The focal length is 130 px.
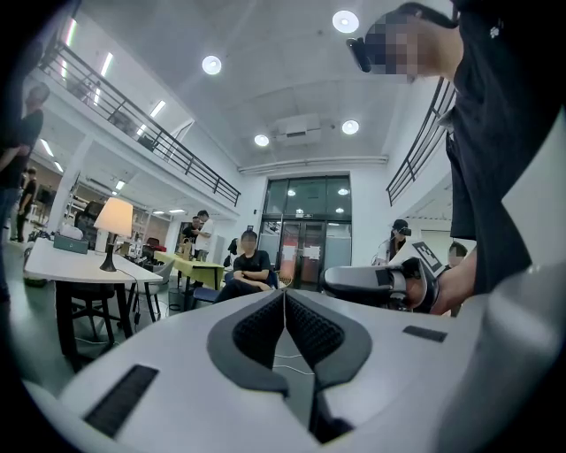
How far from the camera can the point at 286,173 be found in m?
5.323

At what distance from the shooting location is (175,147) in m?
2.945

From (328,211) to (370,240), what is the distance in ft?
5.850

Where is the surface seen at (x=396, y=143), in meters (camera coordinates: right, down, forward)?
(3.741, -2.737, 3.201)

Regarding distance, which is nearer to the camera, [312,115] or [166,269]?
[166,269]

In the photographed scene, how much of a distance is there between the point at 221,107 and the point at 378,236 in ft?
22.312

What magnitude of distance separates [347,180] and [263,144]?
11.425ft

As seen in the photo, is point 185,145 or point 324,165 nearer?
point 185,145

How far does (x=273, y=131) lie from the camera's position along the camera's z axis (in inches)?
172.84

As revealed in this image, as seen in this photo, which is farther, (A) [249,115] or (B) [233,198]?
(B) [233,198]

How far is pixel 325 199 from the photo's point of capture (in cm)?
497.7

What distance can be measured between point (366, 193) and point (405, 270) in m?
5.139

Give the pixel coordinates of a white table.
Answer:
(84, 267)

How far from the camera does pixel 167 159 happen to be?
9.336ft

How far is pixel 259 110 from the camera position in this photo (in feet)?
11.815

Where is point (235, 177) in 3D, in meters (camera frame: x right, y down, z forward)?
(-2.095, -2.197, 5.582)

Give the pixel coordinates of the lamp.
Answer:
(113, 219)

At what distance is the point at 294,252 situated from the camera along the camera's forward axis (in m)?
4.763

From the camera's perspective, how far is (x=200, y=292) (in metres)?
1.379
